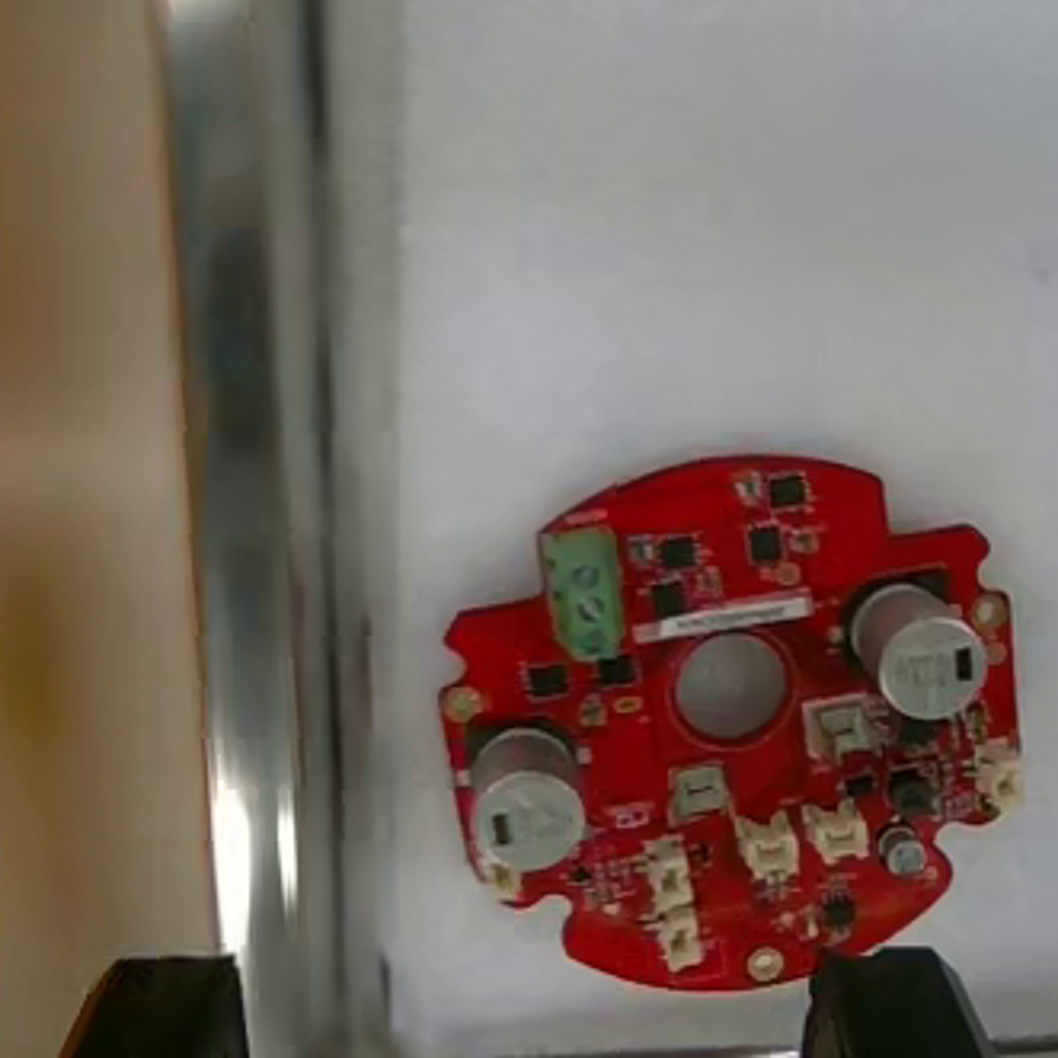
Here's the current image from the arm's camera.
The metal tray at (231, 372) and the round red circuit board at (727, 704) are 9.5cm apart.
